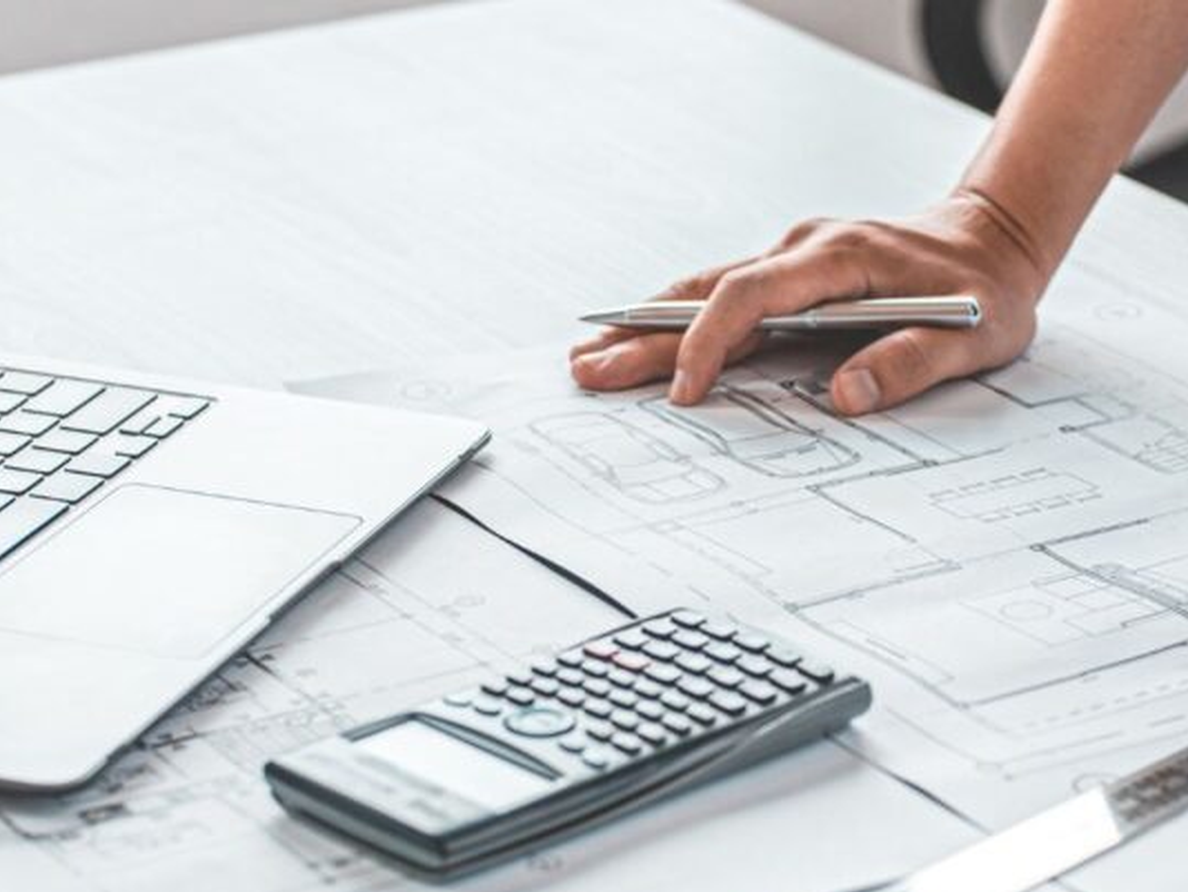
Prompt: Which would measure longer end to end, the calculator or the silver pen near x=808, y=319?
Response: the calculator

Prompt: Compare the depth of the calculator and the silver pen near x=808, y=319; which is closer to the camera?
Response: the calculator

